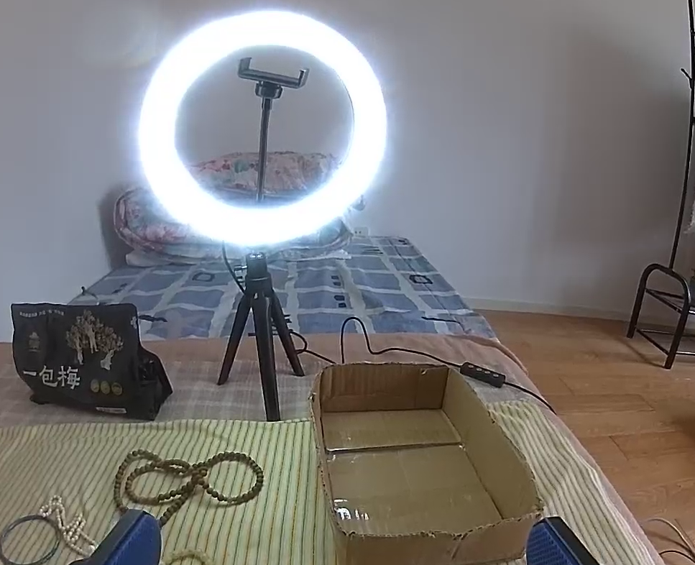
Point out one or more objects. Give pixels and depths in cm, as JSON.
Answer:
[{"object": "cardboard box", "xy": [416, 475], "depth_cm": 40.7}]

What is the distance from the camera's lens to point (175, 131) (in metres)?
0.435

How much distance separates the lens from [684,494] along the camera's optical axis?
772mm

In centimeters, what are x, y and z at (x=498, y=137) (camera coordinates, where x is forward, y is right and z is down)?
(175.9, 63.2, -64.7)

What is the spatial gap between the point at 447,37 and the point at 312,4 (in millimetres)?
556

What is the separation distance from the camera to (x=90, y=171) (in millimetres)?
1126

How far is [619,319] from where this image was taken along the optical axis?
1.996m

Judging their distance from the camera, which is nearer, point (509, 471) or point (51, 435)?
point (509, 471)

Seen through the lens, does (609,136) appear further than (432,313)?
Yes

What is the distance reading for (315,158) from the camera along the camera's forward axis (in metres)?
1.274

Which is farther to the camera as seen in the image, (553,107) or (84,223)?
(553,107)

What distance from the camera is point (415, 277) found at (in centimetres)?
123.4

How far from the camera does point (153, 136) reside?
0.414 metres

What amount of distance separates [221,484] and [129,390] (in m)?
0.182

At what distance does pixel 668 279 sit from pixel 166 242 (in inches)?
83.50

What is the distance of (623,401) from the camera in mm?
1211

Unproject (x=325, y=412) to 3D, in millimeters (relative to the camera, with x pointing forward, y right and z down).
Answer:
(513, -27, 155)

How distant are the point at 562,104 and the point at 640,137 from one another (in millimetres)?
456
